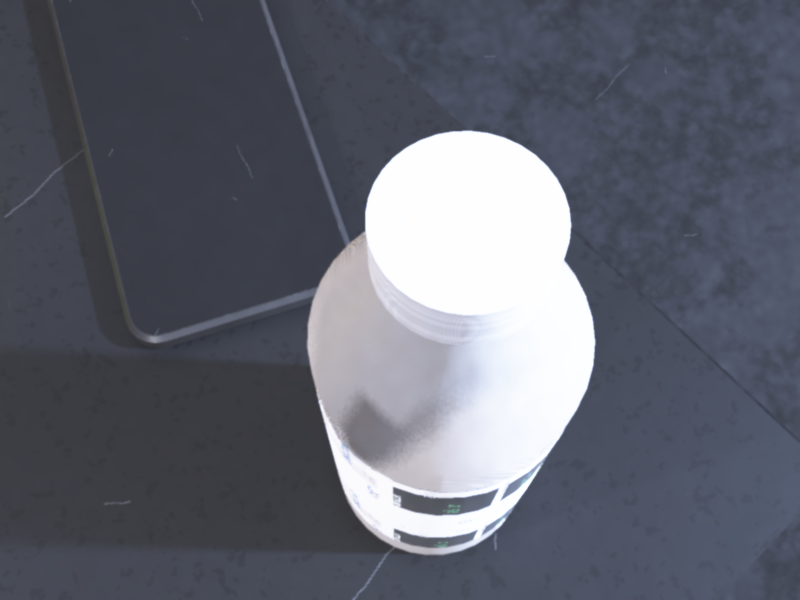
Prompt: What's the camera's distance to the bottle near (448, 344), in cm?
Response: 15.0 centimeters.

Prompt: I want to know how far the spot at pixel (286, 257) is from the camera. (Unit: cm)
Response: 30.2 centimeters or so.

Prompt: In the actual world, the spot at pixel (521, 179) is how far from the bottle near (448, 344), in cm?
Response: Around 2.9 centimeters, point to point.

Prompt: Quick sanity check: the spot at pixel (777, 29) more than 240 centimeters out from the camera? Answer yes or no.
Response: no

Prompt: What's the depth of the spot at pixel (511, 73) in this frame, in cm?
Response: I'd say 109.2 centimeters.

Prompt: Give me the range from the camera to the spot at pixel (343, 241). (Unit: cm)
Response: 30.4 centimeters.

